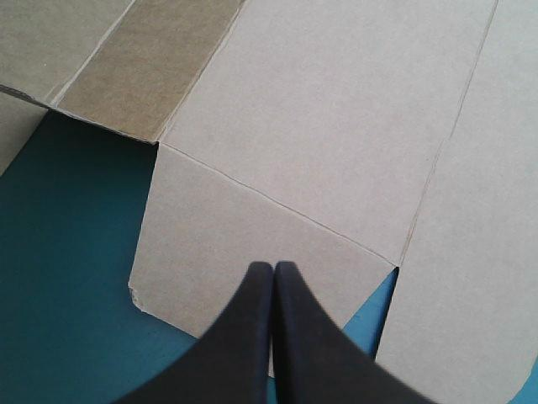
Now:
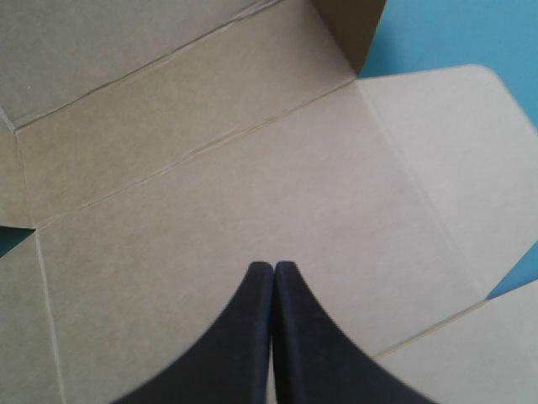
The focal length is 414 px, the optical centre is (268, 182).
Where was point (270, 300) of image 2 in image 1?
on the gripper
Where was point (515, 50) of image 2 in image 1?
out of view
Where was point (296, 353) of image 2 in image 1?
on the gripper
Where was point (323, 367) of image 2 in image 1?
on the gripper
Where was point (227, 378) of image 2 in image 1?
on the gripper
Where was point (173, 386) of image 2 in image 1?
on the gripper
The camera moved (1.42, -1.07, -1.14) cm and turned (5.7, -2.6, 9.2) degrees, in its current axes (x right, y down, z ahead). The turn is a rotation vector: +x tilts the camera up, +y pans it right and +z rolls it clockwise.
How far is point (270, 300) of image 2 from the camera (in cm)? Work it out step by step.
Match in image 1: it moves with the camera, so can't triangulate
Depth: about 9.7 cm
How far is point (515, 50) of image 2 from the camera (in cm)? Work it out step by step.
Match in image 1: out of view, so can't triangulate
Depth: about 37.6 cm
